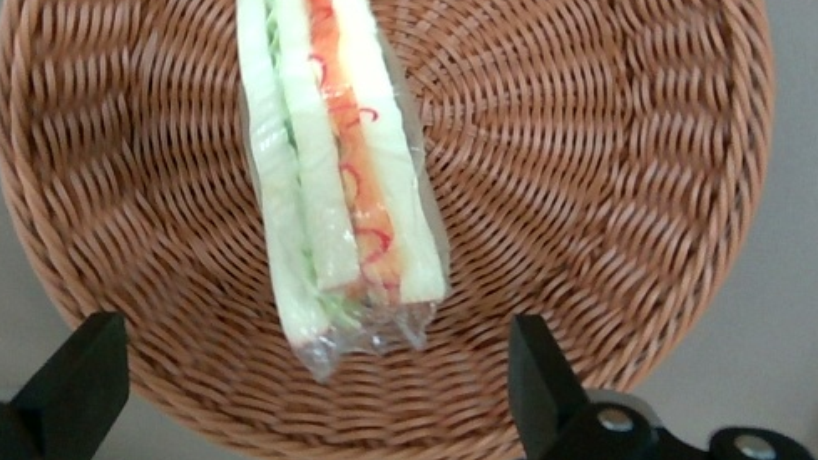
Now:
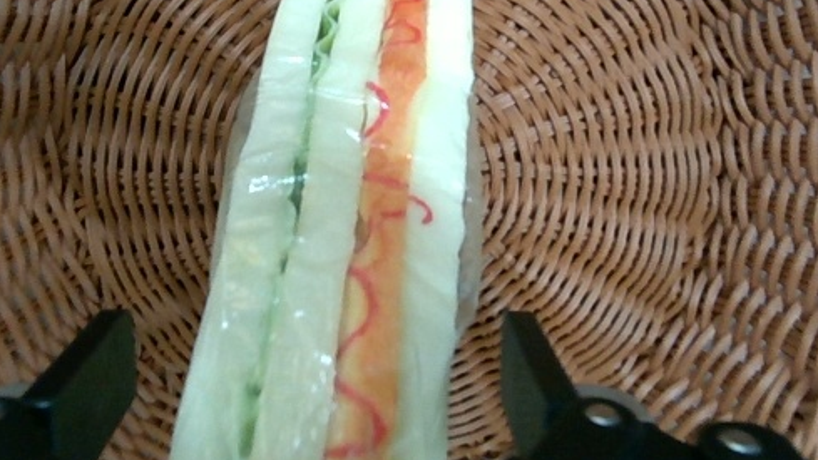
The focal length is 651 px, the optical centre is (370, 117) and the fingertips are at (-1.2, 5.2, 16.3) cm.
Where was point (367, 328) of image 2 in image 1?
[359, 192]
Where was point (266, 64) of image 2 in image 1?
[244, 74]
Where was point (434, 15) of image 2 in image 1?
out of view
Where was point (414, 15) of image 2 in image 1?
[323, 0]
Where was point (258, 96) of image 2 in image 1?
[246, 95]
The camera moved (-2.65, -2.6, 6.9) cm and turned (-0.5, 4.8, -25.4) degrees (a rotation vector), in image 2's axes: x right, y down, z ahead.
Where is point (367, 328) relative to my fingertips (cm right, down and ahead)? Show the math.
Match in image 1: (359, 192)
Lens distortion: small
Without the rotation = (359, 192) rotated by (0.5, -4.8, 25.4) degrees = (276, 163)
Disparity in y = 163 - 328 = -165 px
Pixels from centre = 163 - 117 = 46 px
Depth = (focal length * move down - pixels from centre * move ahead) / disparity = (651 * (-2.6) - 46 * 6.9) / (-165) = (-1692.6 - 317.4) / (-165) = -2010 / (-165) = 12.2 cm
Right of the camera = (x - centre x) * depth / focal length = (367 - 370) * 12.2 / 651 = -0.1 cm
Down from the camera = (y - centre y) * depth / focal length = (328 - 117) * 12.2 / 651 = 4.0 cm
Offset = (right, down, depth) - fingertips = (-0.1, 4.0, 12.2) - (-1.2, 5.2, 16.3) = (1.1, -1.2, -4.1) cm
Would closing now pinch that exact spot? no
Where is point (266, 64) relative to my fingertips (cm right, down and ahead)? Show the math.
Match in image 1: (244, 74)
Lens distortion: small
Without the rotation = (244, 74) rotated by (0.5, -4.8, 25.4) degrees = (221, 5)
Disparity in y = 5 - 64 = -59 px
Pixels from centre = 5 - 117 = -112 px
Depth = (focal length * move down - pixels from centre * move ahead) / disparity = (651 * (-2.6) - (-112) * 6.9) / (-59) = (-1692.6 - (-772.8)) / (-59) = -919.8 / (-59) = 15.6 cm
Right of the camera = (x - centre x) * depth / focal length = (266 - 370) * 15.6 / 651 = -2.5 cm
Down from the camera = (y - centre y) * depth / focal length = (64 - 117) * 15.6 / 651 = -1.3 cm
Offset = (right, down, depth) - fingertips = (-2.5, -1.3, 15.6) - (-1.2, 5.2, 16.3) = (-1.3, -6.5, -0.7) cm
Would closing now pinch that exact spot? no
